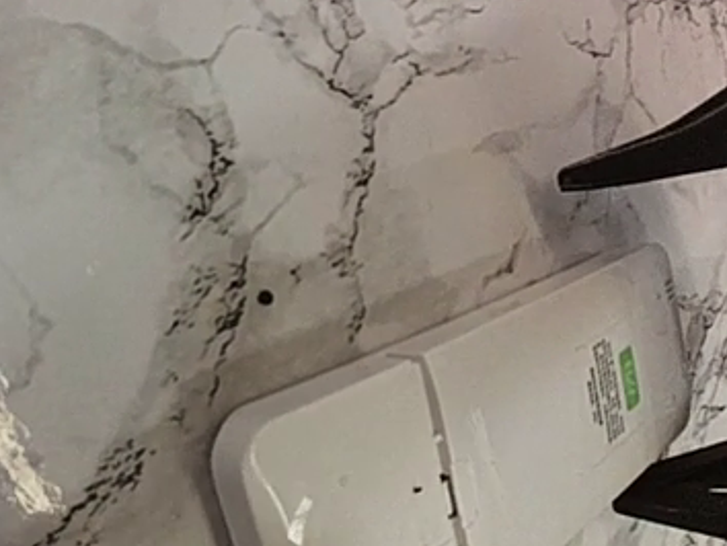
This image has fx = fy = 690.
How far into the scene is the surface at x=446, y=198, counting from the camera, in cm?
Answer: 14.9
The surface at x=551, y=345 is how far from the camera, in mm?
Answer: 139
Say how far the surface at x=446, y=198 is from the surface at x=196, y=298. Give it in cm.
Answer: 6.4
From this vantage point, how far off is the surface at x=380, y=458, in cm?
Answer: 11.0
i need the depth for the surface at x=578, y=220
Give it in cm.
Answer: 18.3
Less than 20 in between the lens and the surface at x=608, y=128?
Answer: yes
